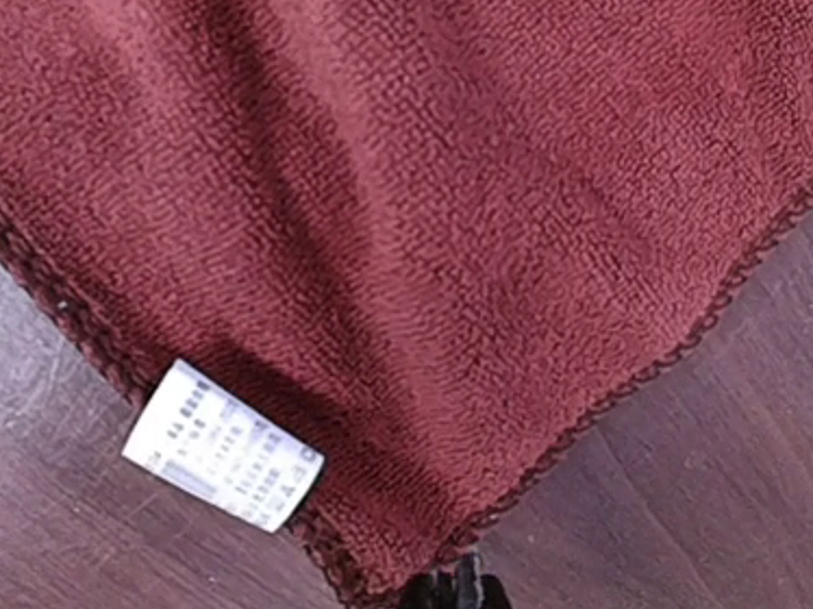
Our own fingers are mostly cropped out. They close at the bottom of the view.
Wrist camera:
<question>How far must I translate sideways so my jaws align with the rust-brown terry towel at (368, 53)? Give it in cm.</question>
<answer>Something like 1.2 cm left.</answer>
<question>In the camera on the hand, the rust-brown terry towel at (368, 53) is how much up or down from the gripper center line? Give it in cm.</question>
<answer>Jog 6.6 cm up.</answer>
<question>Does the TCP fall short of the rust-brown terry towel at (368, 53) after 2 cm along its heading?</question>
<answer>Yes.</answer>
